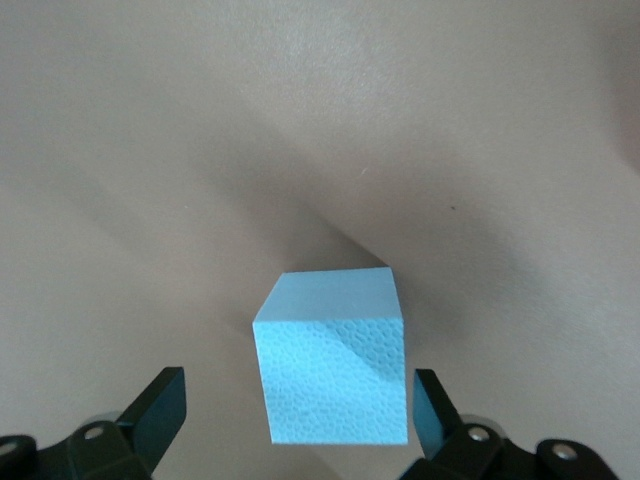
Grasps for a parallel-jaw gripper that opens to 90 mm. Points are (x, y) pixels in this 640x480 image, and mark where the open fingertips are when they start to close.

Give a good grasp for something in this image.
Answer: [[254, 348], [423, 344]]

